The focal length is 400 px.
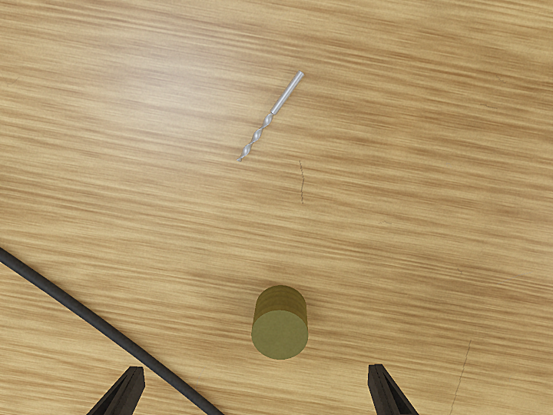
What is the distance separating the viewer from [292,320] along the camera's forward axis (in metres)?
0.195

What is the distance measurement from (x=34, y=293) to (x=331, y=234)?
169 mm

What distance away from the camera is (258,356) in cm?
23.2

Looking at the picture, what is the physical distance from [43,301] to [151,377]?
2.98 inches

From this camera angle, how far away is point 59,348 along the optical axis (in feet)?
0.772

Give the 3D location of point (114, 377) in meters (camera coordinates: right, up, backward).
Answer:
(-0.096, -0.101, -0.240)

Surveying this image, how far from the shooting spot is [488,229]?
0.205 metres

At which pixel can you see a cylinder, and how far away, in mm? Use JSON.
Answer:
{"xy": [279, 323], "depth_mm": 196}

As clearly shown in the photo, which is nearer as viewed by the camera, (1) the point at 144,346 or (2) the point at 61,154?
(2) the point at 61,154

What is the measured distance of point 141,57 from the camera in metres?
0.187

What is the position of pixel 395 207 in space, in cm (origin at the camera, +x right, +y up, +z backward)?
(6.0, 0.0, -20.4)

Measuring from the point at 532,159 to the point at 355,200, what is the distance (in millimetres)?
87

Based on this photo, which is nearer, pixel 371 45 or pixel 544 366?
pixel 371 45

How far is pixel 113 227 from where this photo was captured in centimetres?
21.2

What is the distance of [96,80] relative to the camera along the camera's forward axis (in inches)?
7.51

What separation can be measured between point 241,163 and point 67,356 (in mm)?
156

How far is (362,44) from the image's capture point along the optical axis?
182 millimetres

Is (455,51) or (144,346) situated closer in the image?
(455,51)
